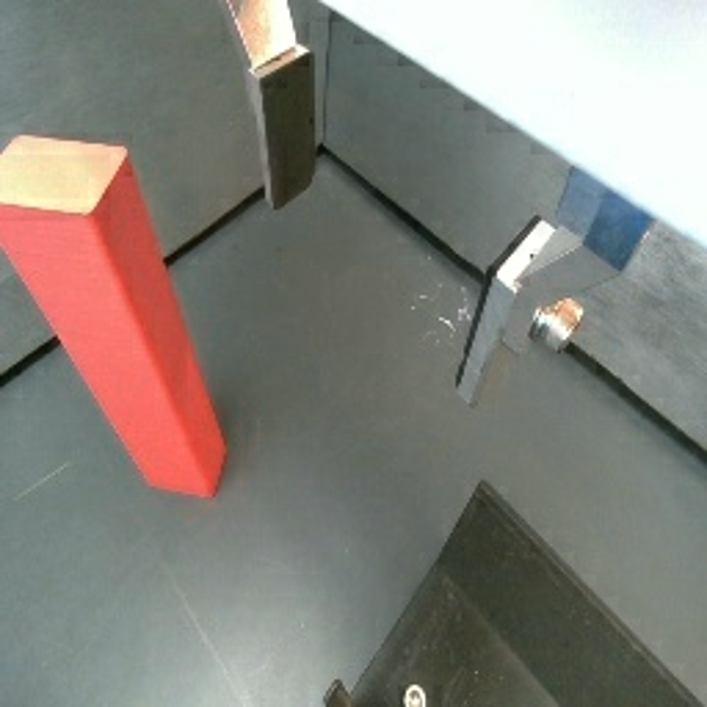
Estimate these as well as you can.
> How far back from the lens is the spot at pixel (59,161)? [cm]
13.6 cm
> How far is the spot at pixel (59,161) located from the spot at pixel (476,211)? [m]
0.263 m
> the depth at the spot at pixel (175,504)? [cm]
24.2 cm
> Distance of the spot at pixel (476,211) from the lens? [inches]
12.5 in
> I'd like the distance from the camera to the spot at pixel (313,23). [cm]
37.6 cm
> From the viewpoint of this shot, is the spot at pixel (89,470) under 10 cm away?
No
